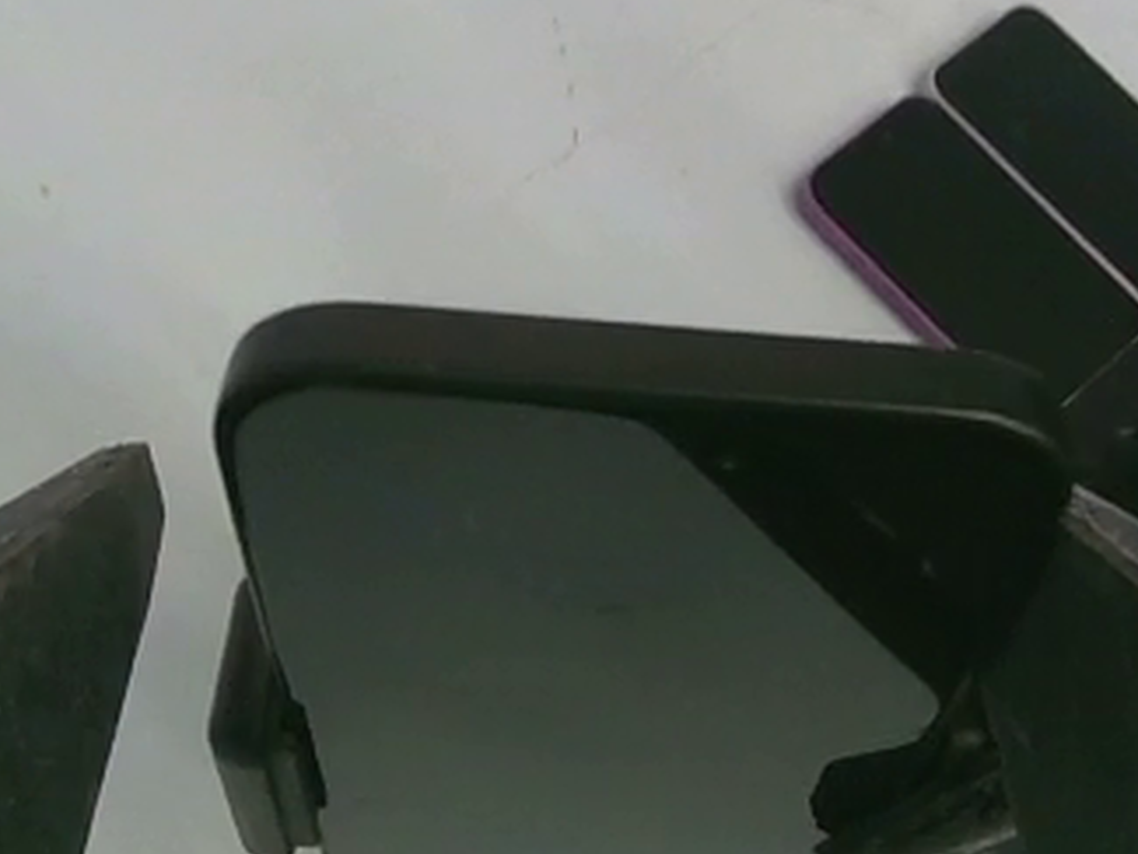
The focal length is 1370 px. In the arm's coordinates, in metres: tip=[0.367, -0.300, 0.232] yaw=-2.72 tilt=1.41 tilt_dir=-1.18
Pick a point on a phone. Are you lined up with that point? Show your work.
Phone: at (554, 705)
Spot straight below the gripper: (354, 792)
Error right in the picture ~ 0.002 m
Error up in the picture ~ -0.027 m (measured parallel to the ground, though from here the point appears above the landing spot)
Picture right, in the arm's axes = (cos(yaw), sin(yaw)) = (cos(-2.72), sin(-2.72)) = (-0.912, -0.409)
Picture up, in the arm's axes = (-sin(yaw), cos(yaw)) = (0.409, -0.912)
Move = error right * picture right + error up * picture up = 0.002 * (-0.912, -0.409) + (-0.027) * (0.409, -0.912) = (-0.013, 0.024) m
Target = tip + move = (0.367, -0.300) + (-0.013, 0.024) = (0.354, -0.276) m
Distance to move = sqrt((-0.013)**2 + 0.024**2) = 0.027 m
Lined up (within 0.02 m)? 0.027 >= 0.02, so no
